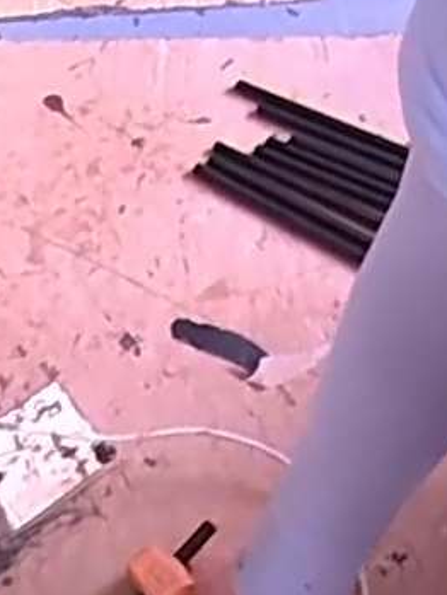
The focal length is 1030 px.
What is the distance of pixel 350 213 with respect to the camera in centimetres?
87.3

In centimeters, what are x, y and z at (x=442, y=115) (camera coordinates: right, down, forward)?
(7.5, -6.3, 34.7)

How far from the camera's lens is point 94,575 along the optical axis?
74.3 cm

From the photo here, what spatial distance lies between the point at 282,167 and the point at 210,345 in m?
0.18

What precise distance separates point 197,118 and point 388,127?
17.1 centimetres

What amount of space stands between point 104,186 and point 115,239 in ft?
0.18

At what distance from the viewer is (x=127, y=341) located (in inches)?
32.38

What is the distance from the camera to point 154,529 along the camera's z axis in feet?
2.41

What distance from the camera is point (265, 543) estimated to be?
1.910 feet

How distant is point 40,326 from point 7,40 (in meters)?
0.31

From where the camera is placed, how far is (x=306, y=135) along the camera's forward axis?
35.61 inches

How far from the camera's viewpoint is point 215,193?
0.88 metres

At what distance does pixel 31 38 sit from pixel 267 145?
0.857 ft

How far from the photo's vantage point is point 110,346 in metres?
0.82

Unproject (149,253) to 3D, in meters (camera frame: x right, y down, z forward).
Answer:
(-0.061, -0.038, 0.861)

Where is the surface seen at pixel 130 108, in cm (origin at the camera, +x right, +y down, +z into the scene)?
(-8.4, -17.2, 93.0)

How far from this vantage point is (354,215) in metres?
0.87
